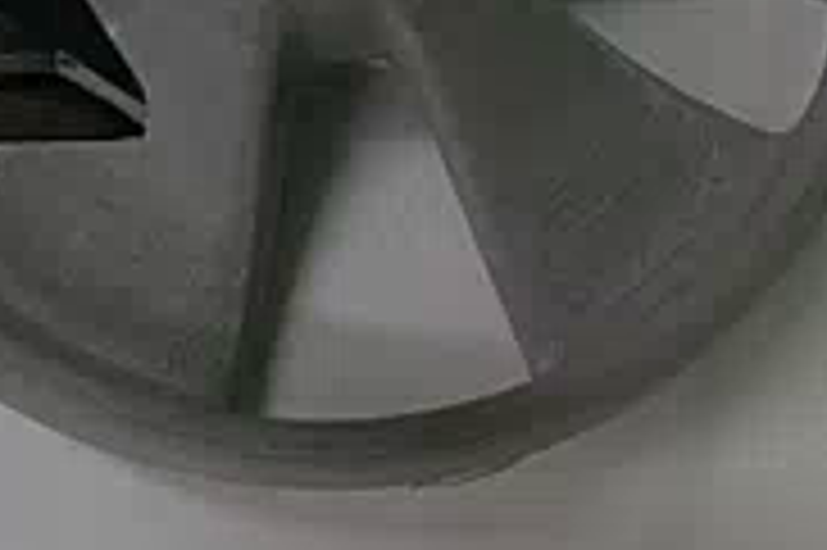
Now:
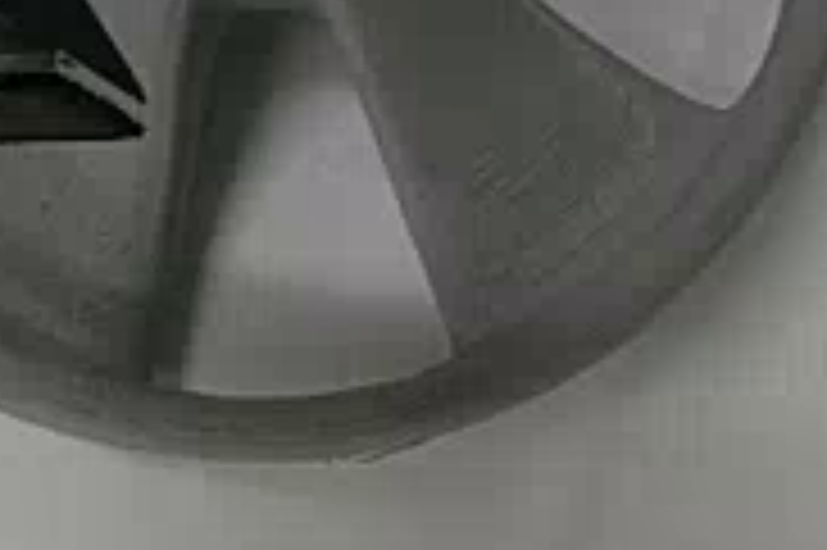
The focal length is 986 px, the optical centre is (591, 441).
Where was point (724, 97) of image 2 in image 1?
[783, 121]
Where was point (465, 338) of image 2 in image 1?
[542, 361]
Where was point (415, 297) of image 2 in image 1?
[493, 330]
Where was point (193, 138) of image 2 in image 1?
[275, 184]
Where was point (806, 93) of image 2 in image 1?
out of view
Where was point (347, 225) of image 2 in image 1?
[421, 264]
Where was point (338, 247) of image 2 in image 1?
[413, 286]
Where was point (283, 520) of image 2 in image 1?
out of view
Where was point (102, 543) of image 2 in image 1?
out of view
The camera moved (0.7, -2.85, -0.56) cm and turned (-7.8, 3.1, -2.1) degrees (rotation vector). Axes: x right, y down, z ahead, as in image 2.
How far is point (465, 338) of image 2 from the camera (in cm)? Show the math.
In image 1: (542, 361)
Lens distortion: small
Without the rotation = (542, 361) rotated by (7.8, -3.1, 2.1) degrees = (492, 220)
Parallax in y = 220 − 338 = -118 px
Pixels from centre = 220 − 441 = -221 px
Depth = (focal length × move down − pixels from centre × move ahead) ÷ parallax = (986 × (-2.85) − (-221) × (-0.56)) ÷ (-118) = (-2810.1 − 123.76) ÷ (-118) = -2933.86 ÷ (-118) = 24.9 cm
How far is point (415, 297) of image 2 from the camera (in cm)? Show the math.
In image 1: (493, 330)
Lens distortion: small
Without the rotation = (493, 330) rotated by (7.8, -3.1, 2.1) degrees = (442, 185)
Parallax in y = 185 − 297 = -112 px
Pixels from centre = 185 − 441 = -256 px
Depth = (focal length × move down − pixels from centre × move ahead) ÷ parallax = (986 × (-2.85) − (-256) × (-0.56)) ÷ (-112) = (-2810.1 − 143.36) ÷ (-112) = -2953.46 ÷ (-112) = 26.4 cm
